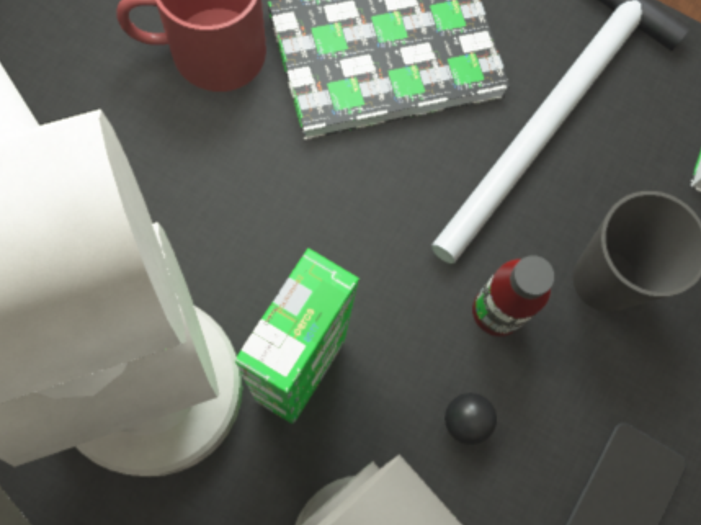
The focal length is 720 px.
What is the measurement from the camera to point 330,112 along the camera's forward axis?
670 mm

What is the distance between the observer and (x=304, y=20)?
0.698 meters

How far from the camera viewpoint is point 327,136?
2.237 feet

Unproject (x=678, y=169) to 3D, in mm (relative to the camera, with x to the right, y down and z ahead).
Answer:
(313, -88, 693)

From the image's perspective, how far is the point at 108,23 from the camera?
0.705 metres

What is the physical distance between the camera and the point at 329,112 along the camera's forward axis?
2.196ft

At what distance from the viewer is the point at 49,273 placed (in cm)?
27.9

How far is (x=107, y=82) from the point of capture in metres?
0.686

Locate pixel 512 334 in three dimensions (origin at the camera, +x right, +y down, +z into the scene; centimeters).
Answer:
(14.4, 6.4, 63.2)

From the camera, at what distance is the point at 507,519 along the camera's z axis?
58.0 cm

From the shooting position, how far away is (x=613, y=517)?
1.895 ft
